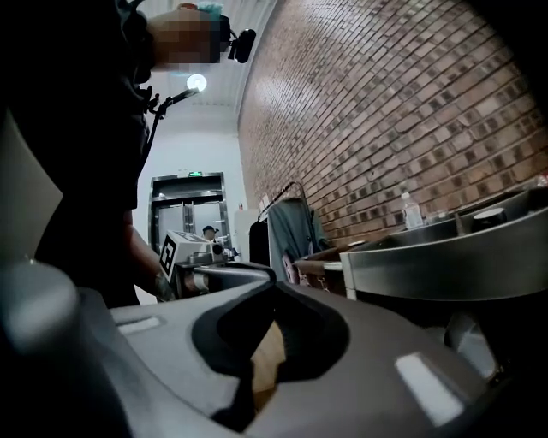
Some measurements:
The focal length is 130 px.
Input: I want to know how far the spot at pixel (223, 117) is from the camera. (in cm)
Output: 354.5 cm
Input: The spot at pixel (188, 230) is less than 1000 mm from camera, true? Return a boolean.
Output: false
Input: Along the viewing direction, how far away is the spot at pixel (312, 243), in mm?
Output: 706 mm
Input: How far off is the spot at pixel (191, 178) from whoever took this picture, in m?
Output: 2.958 m
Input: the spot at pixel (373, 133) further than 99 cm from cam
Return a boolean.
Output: false
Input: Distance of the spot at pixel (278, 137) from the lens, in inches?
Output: 53.8 in
